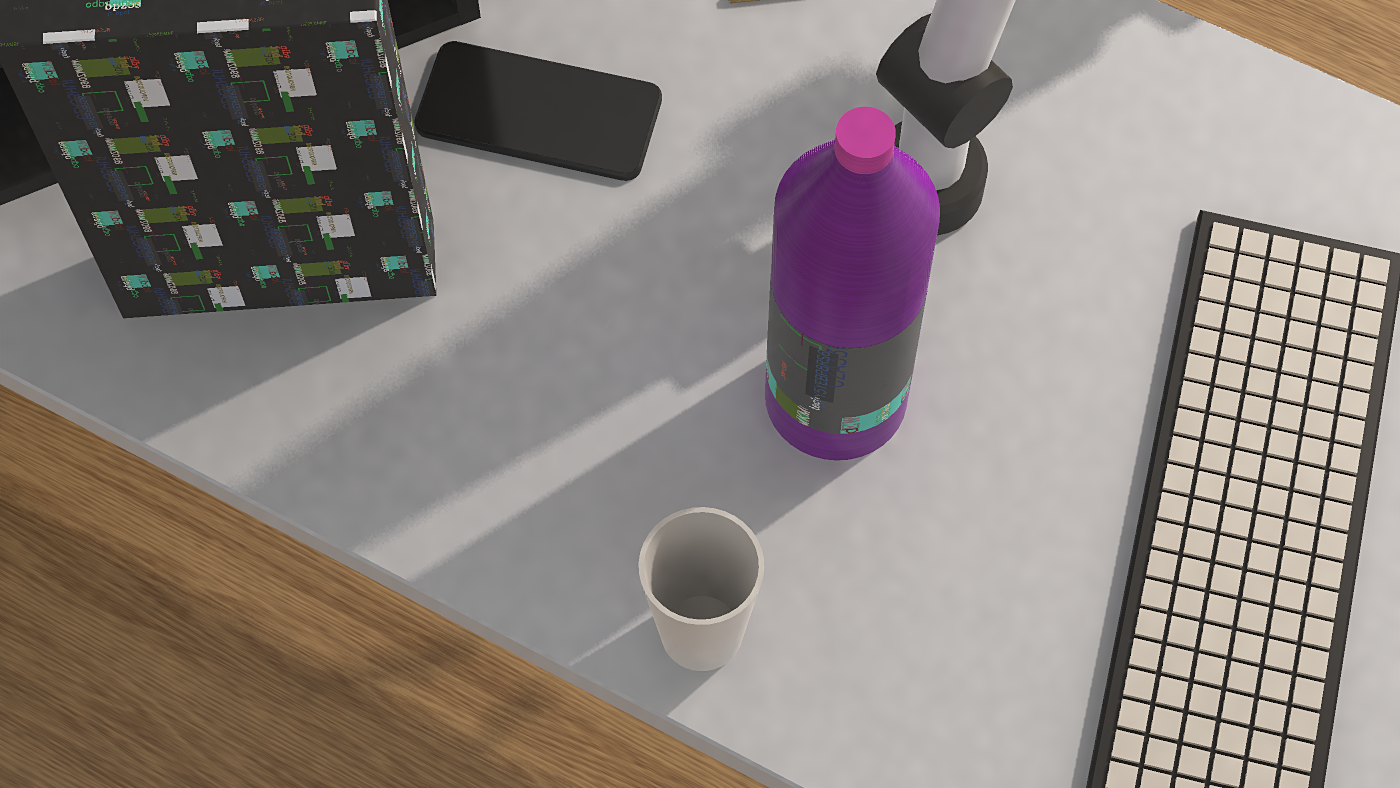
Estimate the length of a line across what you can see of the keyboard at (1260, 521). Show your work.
Physical size: about 13.0 cm
Edges: (1142, 498), (1360, 541)
Size in pixels = sqrt((1360 - 1142)^2 + (541 - 498)^2) = 222 px
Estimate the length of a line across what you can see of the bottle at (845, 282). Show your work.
Physical size: about 8.5 cm
Edges: (770, 279), (927, 287)
Size in pixels = sqrt((927 - 770)^2 + (287 - 279)^2) = 157 px
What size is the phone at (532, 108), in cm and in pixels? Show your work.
Physical size: about 15.2 cm
Edges: (426, 85), (651, 134)
Size in pixels = sqrt((651 - 426)^2 + (134 - 85)^2) = 230 px
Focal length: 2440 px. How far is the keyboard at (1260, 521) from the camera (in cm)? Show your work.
Distance from the camera = focal length * physical size / size in pixels = 2440 * 13.0 / 222 = 142.9 cm
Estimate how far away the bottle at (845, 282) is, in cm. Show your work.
Distance from the camera = focal length * physical size / size in pixels = 2440 * 8.5 / 157 = 132.1 cm
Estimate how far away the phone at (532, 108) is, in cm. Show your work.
Distance from the camera = focal length * physical size / size in pixels = 2440 * 15.2 / 230 = 161.3 cm
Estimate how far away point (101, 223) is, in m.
1.42
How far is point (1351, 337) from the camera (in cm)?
150.2
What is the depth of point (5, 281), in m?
1.54
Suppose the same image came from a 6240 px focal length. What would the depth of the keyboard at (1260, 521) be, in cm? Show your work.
Distance from the camera = focal length * physical size / size in pixels = 6240 * 13.0 / 222 = 365.4 cm
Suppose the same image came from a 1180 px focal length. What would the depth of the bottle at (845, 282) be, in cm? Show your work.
Distance from the camera = focal length * physical size / size in pixels = 1180 * 8.5 / 157 = 63.9 cm
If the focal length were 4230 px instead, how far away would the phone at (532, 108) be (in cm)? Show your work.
Distance from the camera = focal length * physical size / size in pixels = 4230 * 15.2 / 230 = 279.5 cm
